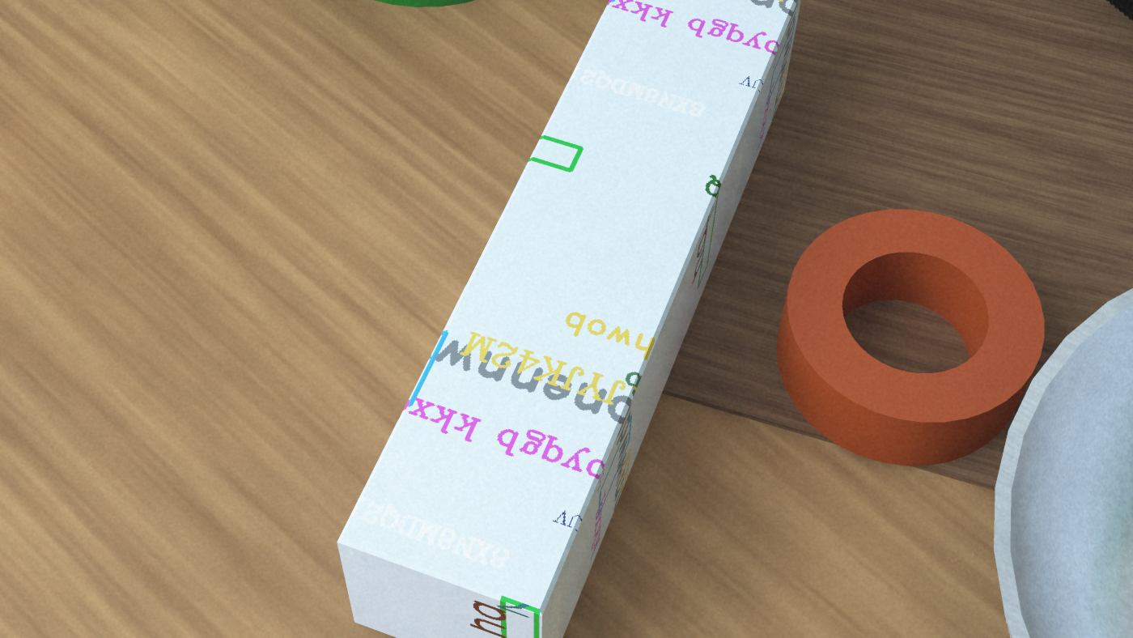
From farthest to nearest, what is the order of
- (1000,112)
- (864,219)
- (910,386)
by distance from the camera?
(1000,112) > (864,219) > (910,386)

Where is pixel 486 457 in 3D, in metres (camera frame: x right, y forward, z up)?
(-0.015, 0.321, -0.027)

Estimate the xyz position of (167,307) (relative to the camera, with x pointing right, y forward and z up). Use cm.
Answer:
(-9.3, 38.7, 0.3)

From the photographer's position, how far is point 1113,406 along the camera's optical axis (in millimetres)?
346

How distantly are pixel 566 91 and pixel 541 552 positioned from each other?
11.3 centimetres

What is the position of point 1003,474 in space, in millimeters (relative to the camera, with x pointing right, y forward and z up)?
(82, 313, -29)

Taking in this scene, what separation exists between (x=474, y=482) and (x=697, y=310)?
0.091 m

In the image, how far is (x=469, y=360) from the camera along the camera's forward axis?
0.333 m

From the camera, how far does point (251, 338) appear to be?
1.256 feet

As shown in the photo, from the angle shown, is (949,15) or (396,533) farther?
(949,15)

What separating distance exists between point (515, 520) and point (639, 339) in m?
0.047

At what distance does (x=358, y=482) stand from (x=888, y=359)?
123mm

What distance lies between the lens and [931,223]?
0.379 metres

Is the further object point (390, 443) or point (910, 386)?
point (910, 386)

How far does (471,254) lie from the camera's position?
0.397m

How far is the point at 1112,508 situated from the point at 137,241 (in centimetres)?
22.9

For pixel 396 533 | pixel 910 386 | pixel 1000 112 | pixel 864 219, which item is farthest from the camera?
pixel 1000 112

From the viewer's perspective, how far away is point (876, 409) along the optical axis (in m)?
0.351

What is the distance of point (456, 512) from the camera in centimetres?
31.4

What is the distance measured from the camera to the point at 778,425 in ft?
1.219

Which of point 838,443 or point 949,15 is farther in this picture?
point 949,15

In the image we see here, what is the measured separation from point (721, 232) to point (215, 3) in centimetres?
15.3

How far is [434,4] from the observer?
441 millimetres
